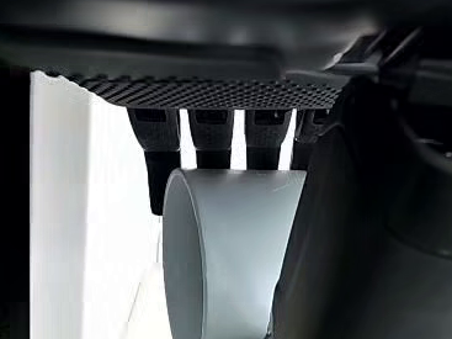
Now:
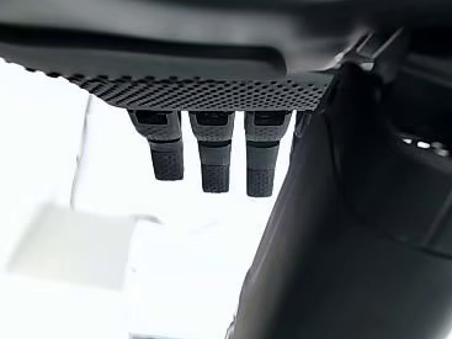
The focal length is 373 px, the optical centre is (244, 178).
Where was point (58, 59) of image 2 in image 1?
on the gripper
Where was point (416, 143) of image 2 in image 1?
on the gripper
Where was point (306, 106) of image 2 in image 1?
on the gripper
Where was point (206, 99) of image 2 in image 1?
on the gripper
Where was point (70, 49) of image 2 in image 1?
on the gripper
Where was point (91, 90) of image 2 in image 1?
on the gripper
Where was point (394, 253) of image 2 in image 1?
on the gripper
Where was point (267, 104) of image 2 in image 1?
on the gripper
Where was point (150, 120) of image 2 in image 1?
on the gripper
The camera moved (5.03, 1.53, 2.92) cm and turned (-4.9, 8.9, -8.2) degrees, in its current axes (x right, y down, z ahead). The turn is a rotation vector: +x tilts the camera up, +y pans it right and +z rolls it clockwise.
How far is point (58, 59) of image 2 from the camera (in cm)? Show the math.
In image 1: it moves with the camera, so can't triangulate
Estimated depth ≈ 6.5 cm
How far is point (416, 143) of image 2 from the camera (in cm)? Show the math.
In image 1: it moves with the camera, so can't triangulate
Estimated depth ≈ 5.5 cm
